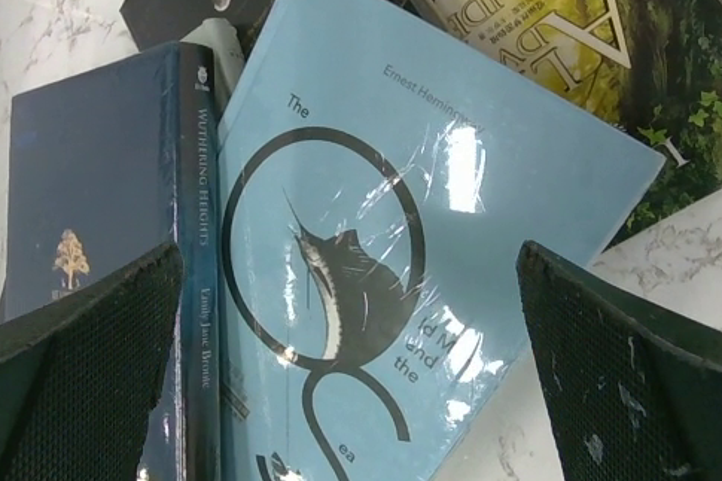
**To slide the navy book at (x=113, y=145) toward the centre of the photo, which side of it should I push, left or right?
A. left
B. right**
A

**Suppose a bug flipped the camera feed horizontally. Would the light blue book at (x=392, y=170) then show up to the right or left of the navy book at (x=113, y=145)?
A. left
B. right**
A

